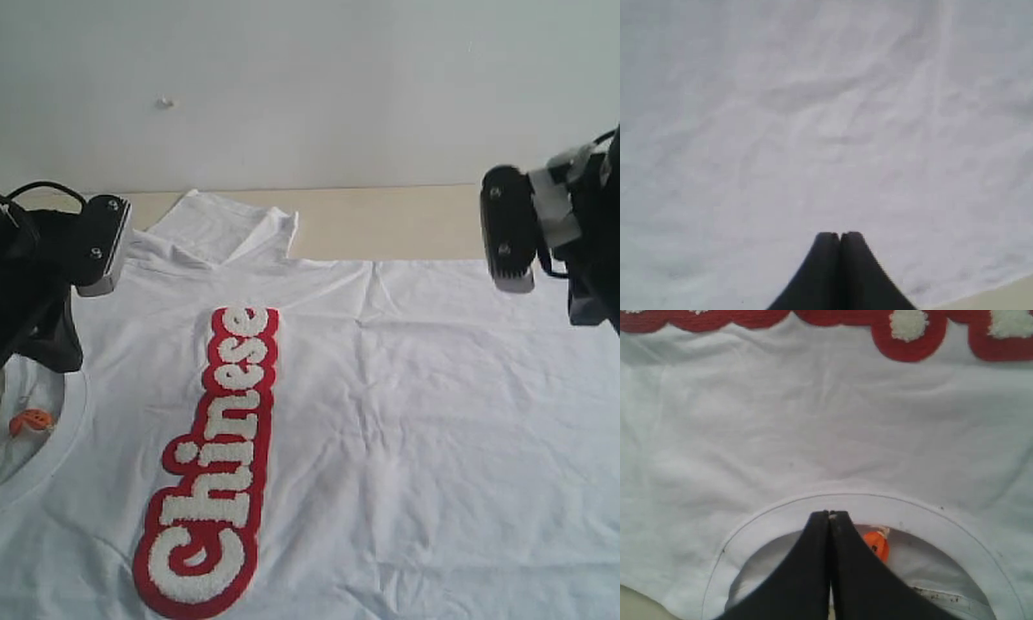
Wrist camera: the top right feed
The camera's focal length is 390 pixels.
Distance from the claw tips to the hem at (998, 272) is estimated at 23.8 centimeters.
